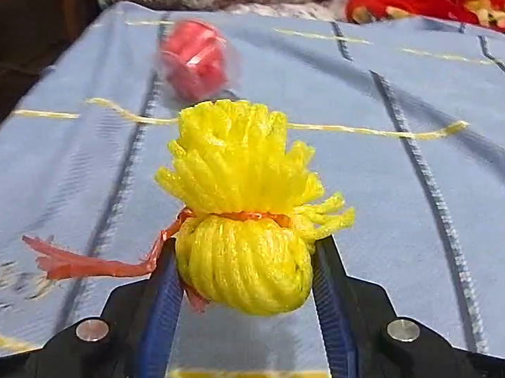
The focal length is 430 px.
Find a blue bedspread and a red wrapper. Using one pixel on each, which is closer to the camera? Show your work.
Blue bedspread: pixel (494, 253), depth ≈ 18.3 cm
Red wrapper: pixel (194, 61), depth ≈ 25.3 cm
Comparison: 18.3 < 25.3
Answer: blue bedspread
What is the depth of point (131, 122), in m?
0.257
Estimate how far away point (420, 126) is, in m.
0.268
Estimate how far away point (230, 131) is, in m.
0.112
